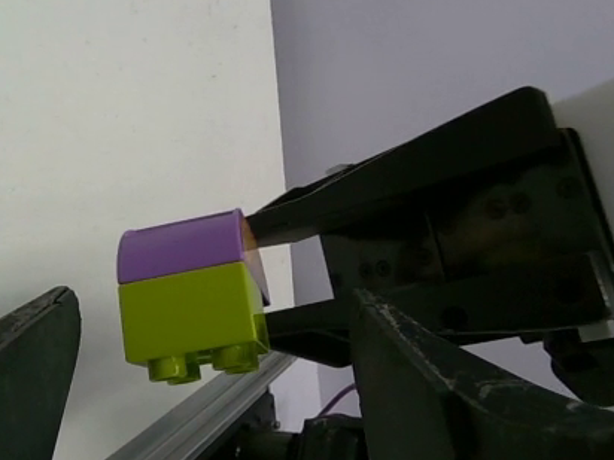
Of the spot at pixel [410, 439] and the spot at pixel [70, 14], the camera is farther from the spot at pixel [70, 14].
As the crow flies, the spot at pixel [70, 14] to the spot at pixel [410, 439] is 15.1 inches.
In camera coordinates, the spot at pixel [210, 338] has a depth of 5.9 inches.
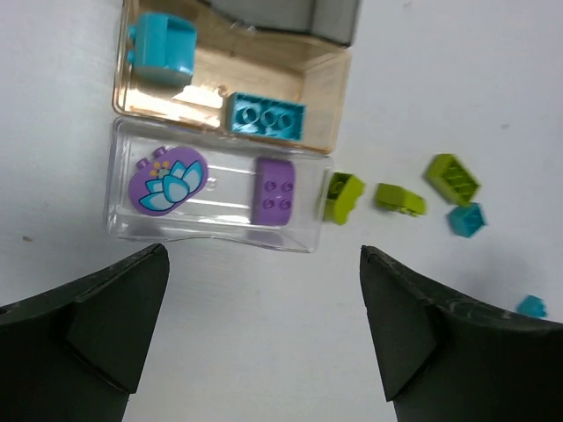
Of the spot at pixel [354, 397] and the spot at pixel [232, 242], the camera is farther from the spot at pixel [354, 397].
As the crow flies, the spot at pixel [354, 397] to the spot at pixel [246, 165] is 12.4 inches.
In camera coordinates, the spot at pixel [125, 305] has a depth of 4.3 inches.
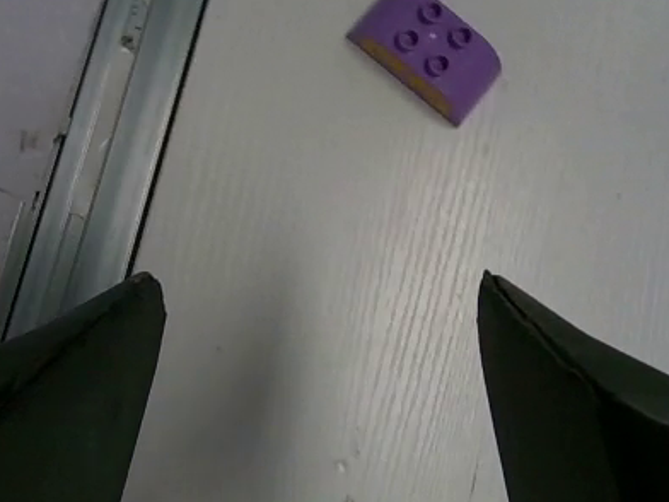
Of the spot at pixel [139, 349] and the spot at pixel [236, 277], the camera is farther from the spot at pixel [236, 277].
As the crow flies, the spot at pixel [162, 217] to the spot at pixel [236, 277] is 1.5 inches.
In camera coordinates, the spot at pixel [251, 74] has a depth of 11.2 inches.
